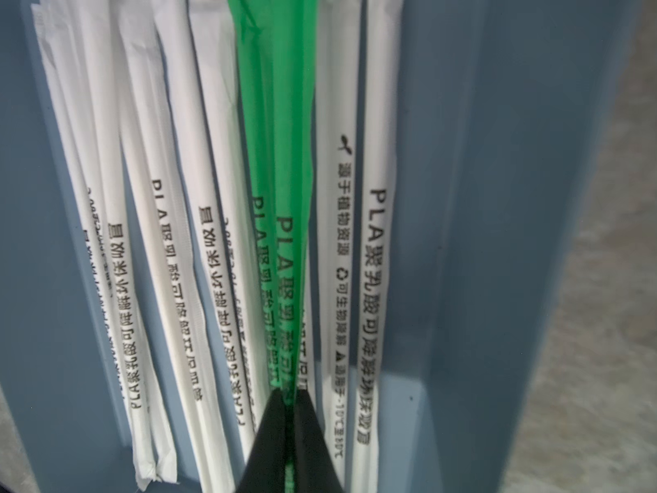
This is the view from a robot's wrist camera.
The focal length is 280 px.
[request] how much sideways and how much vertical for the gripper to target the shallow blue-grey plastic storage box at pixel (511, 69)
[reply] right 52 mm, up 94 mm
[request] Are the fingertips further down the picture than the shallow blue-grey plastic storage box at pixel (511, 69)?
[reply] yes
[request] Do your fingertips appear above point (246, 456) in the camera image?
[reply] yes
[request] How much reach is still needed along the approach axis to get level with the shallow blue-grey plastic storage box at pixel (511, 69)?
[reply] 18 mm
